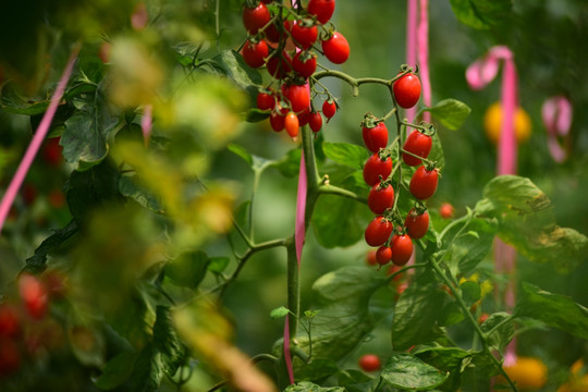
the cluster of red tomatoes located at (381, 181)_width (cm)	6.6
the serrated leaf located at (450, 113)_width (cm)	2.9
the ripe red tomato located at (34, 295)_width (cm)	2.1
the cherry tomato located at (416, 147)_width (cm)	2.5
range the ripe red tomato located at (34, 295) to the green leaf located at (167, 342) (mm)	169
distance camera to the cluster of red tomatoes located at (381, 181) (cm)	96.2
